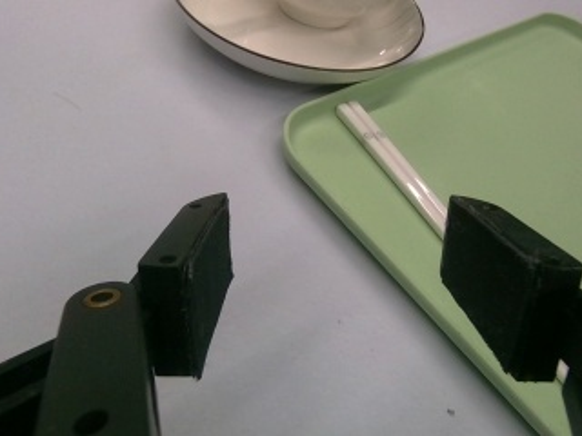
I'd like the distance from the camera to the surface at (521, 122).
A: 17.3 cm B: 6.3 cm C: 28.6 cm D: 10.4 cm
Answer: C
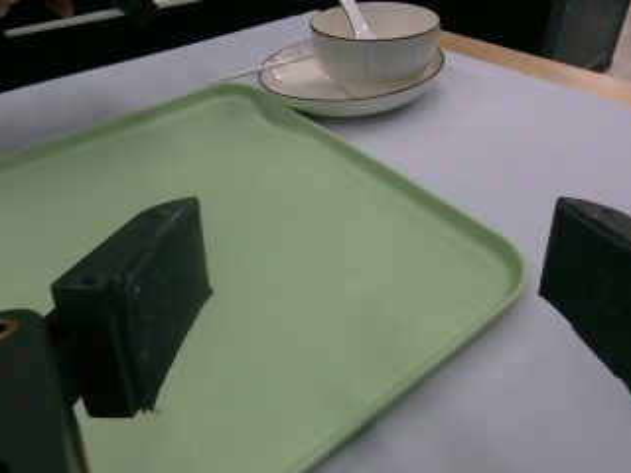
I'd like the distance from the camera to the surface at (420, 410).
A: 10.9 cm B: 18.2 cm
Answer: B
